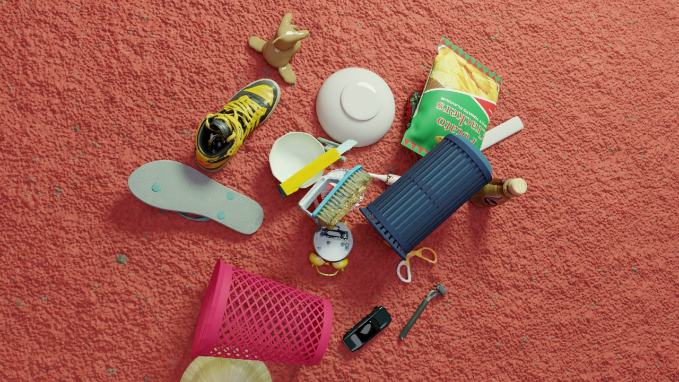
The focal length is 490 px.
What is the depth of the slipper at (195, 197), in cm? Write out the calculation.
Edges: (130, 175), (263, 214)
True span parallel to the image plane ≈ 28.0 cm
Span in pixels = √((263 - 130)² + (214 - 175)²) = 139 px
Distance from the camera = focal length × true span / span in pixels = 490 × 28.0 / 139 = 98.7 cm
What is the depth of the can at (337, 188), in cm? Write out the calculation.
Edges: (314, 210), (362, 169)
True span parallel to the image plane ≈ 12.9 cm
Span in pixels = √((362 - 314)² + (210 - 169)²) = 63 px
Distance from the camera = focal length × true span / span in pixels = 490 × 12.9 / 63 = 100.3 cm
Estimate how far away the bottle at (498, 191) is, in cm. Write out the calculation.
Edges: (473, 204), (524, 179)
True span parallel to the image plane ≈ 12.0 cm
Span in pixels = √((524 - 473)² + (204 - 179)²) = 57 px
Distance from the camera = focal length × true span / span in pixels = 490 × 12.0 / 57 = 103.2 cm
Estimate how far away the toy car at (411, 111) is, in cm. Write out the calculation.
Edges: (420, 93), (406, 128)
True span parallel to the image plane ≈ 8.3 cm
Span in pixels = √((420 - 406)² + (128 - 93)²) = 38 px
Distance from the camera = focal length × true span / span in pixels = 490 × 8.3 / 38 = 107.0 cm
